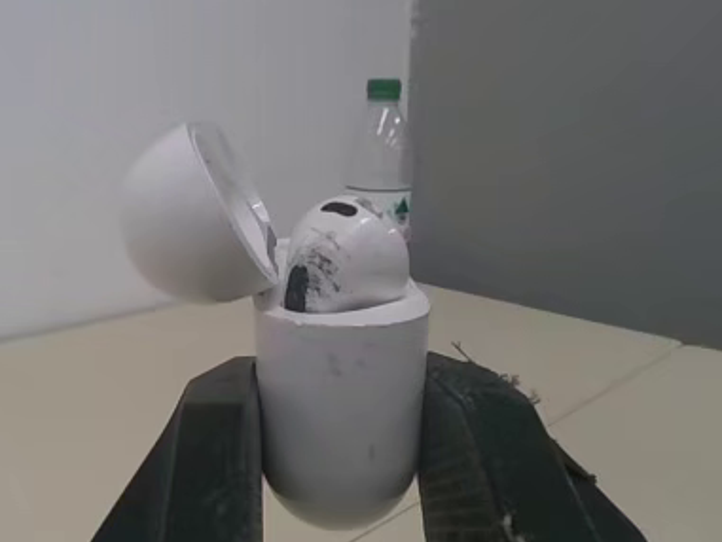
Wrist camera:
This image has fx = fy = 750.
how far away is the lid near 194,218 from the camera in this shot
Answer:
I'd estimate 7.7 cm.
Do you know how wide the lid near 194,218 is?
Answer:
Just about 1.5 cm.
